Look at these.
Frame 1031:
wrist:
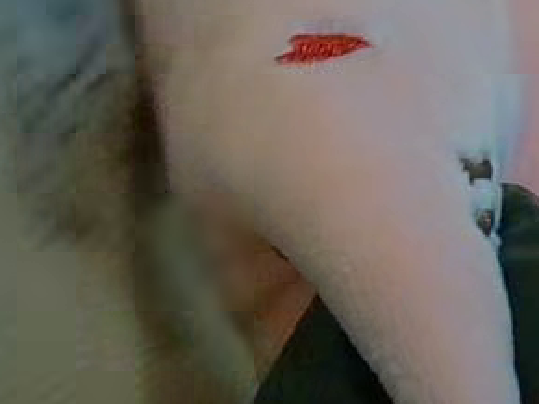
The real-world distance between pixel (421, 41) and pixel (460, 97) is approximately one centimetre.
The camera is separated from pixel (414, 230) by six centimetres.
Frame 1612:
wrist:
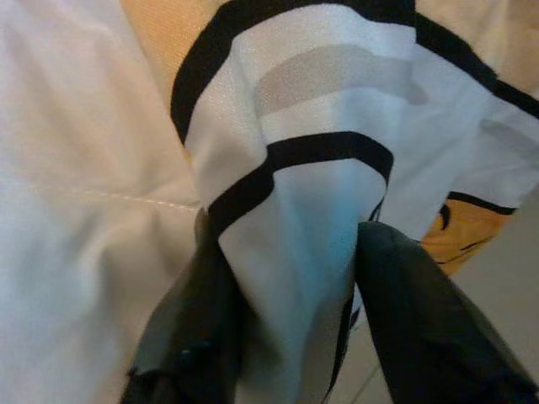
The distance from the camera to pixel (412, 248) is eight centimetres.
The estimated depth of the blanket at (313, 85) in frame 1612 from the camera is seven centimetres.
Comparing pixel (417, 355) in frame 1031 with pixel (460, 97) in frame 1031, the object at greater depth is pixel (460, 97) in frame 1031.
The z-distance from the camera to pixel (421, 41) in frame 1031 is nine centimetres.
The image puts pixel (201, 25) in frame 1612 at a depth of seven centimetres.
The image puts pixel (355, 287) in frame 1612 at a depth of nine centimetres.
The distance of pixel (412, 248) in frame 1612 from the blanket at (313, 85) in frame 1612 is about four centimetres.
